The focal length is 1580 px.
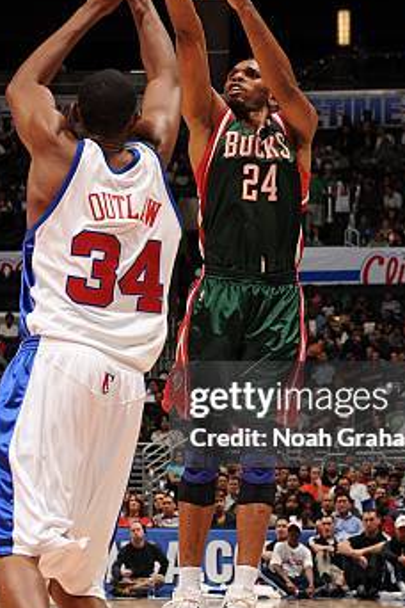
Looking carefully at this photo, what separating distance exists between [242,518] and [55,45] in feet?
9.40

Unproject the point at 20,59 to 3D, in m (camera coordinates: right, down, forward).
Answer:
(-4.66, -6.25, 40.27)

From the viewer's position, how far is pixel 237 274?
7.93 m

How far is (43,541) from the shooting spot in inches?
220

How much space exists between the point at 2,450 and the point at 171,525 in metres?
16.0

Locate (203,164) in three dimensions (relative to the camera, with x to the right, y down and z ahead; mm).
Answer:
(4, -702, 7918)

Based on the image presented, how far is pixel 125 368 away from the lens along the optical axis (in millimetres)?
5751

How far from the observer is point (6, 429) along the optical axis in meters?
5.66

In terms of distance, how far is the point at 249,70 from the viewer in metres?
8.03

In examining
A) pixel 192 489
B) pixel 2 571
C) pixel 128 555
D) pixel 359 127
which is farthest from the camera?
pixel 359 127

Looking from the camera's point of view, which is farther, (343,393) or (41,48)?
(343,393)

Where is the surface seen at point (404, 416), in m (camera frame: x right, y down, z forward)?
(2.77, 1.55, 21.62)

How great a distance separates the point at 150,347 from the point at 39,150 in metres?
0.83

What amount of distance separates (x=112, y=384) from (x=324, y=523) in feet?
50.2

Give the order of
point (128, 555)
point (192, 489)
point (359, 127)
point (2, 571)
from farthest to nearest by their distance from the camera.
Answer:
point (359, 127), point (128, 555), point (192, 489), point (2, 571)

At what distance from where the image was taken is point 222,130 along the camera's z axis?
7.95 meters

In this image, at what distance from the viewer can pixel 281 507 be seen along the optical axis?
2143 centimetres

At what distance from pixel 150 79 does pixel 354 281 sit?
23.2 meters

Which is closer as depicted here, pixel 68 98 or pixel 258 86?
pixel 258 86

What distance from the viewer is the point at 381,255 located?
96.8 feet

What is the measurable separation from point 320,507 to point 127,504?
103 inches

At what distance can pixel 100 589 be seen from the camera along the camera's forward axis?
5909mm
